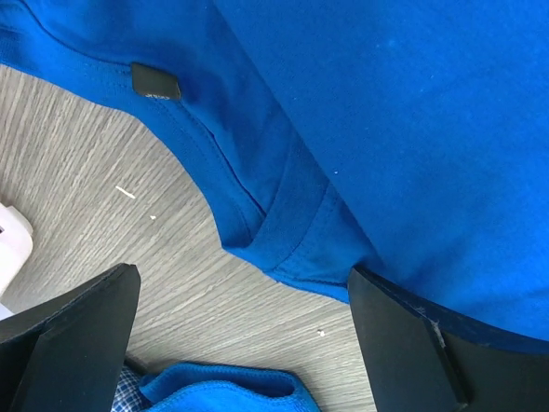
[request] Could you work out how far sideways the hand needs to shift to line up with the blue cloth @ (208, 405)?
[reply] Left 2.6 centimetres
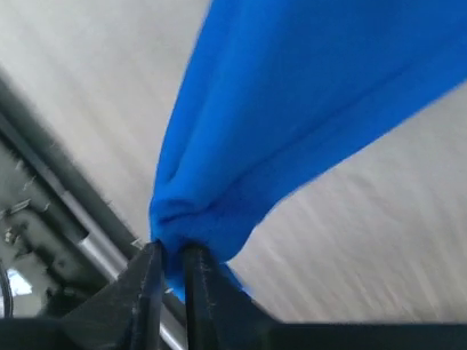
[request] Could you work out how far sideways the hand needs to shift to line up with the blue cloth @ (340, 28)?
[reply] Right 6.5 centimetres
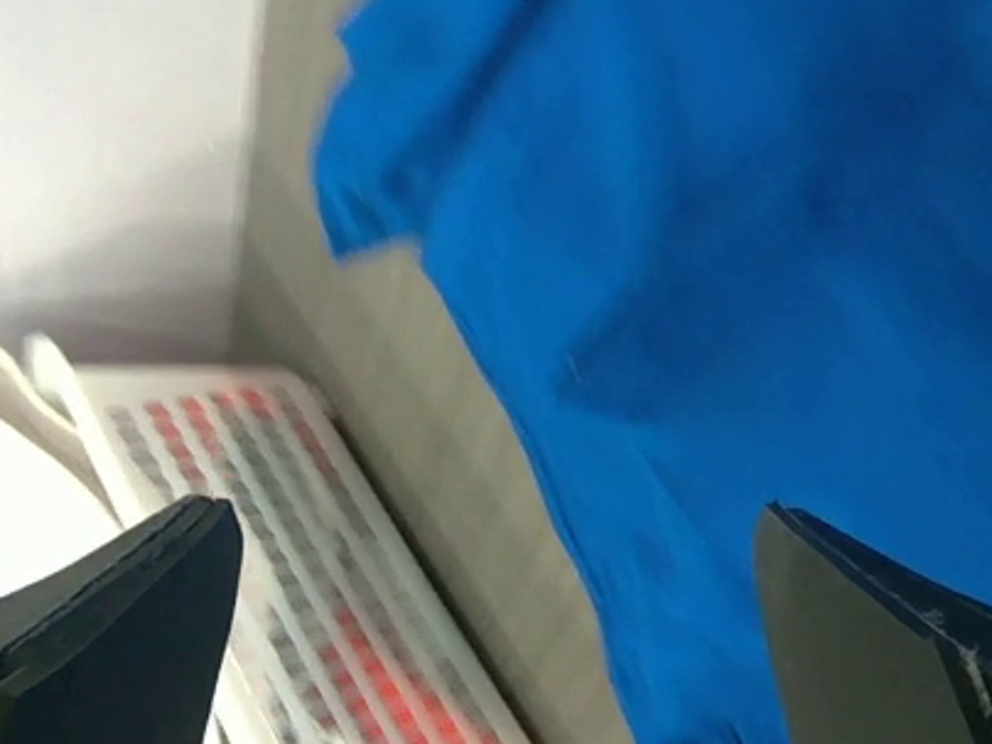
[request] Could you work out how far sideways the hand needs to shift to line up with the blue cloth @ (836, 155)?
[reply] Right 6.7 centimetres
